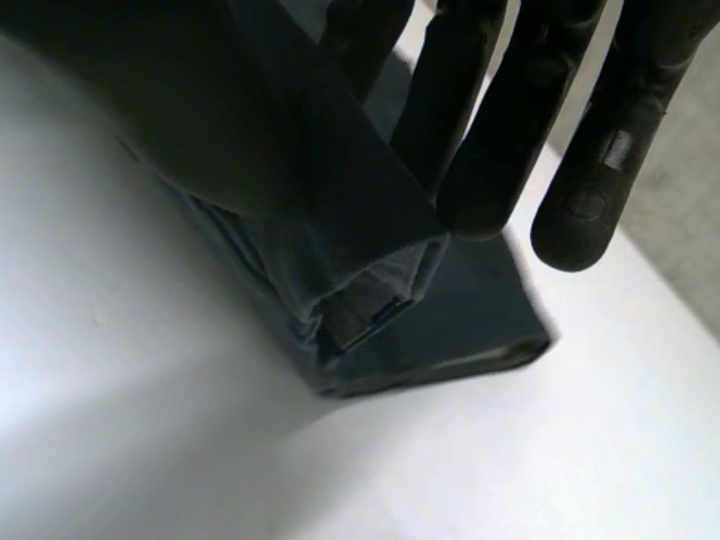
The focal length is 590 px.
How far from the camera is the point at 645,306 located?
2.036 feet

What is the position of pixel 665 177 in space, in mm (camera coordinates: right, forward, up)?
(357, 660, 108)

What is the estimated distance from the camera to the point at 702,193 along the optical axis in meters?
0.639

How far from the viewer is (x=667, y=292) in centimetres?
65.6

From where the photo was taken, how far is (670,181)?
0.659 metres

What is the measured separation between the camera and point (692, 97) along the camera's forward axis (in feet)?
2.045

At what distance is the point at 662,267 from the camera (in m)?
0.685

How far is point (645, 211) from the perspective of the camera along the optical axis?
0.683 metres

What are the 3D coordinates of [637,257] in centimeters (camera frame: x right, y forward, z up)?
(33.0, 67.7, 1.5)

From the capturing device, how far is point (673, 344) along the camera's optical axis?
600 millimetres

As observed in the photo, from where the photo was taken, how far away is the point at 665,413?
1.666ft

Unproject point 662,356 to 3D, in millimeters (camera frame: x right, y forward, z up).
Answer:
(304, 573, -87)
